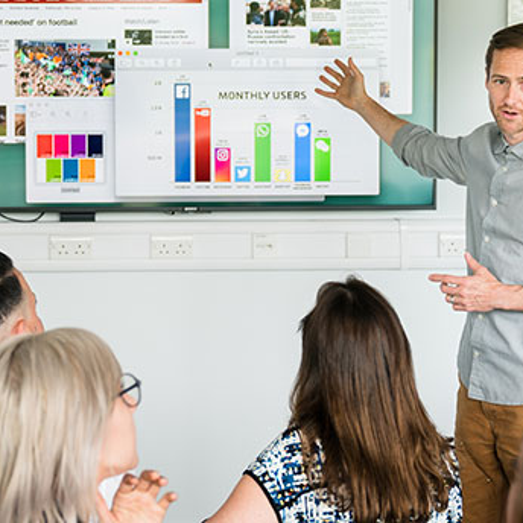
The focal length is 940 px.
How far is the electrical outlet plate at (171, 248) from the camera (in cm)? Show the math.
Edge pixels: (150, 247), (193, 247)
True size ≈ 14.3 cm
Size in the image = 193 − 150 = 43 px
Distance from the camera = focal length × true size / size in the image = 940 × 14.3 / 43 = 312.6 cm
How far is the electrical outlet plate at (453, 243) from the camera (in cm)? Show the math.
Edge pixels: (437, 246), (465, 246)
True size ≈ 9.3 cm
Size in the image = 465 − 437 = 28 px
Distance from the camera = focal length × true size / size in the image = 940 × 9.3 / 28 = 312.2 cm
